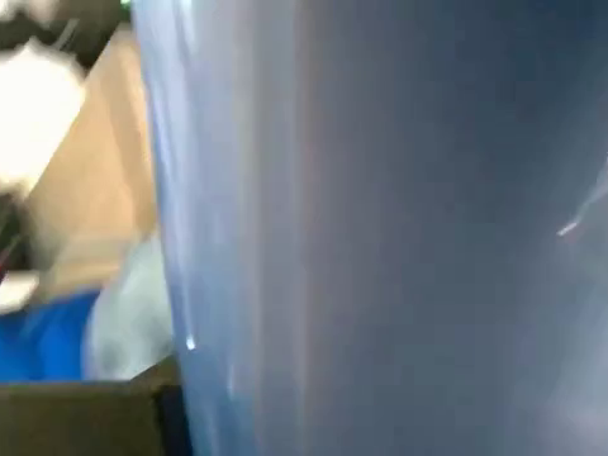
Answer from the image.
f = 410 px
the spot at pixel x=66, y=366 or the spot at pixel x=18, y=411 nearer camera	the spot at pixel x=18, y=411
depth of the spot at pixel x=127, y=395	0.035 m
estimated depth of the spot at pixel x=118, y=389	0.035 m
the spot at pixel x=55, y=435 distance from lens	0.036 m
